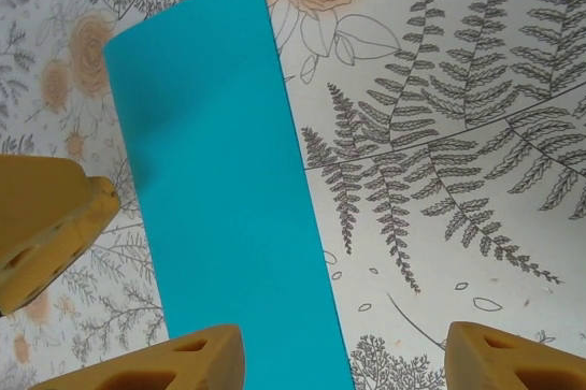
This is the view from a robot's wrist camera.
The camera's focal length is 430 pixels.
Going by the hand-eye camera, the hand must shift toward the blue paper located at (199, 92) up.
For the fingertips to be even with the blue paper located at (199, 92), the arm must advance 115 mm.
With respect to the gripper tips, the lateral displacement of the blue paper located at (199, 92) is 63 mm left.
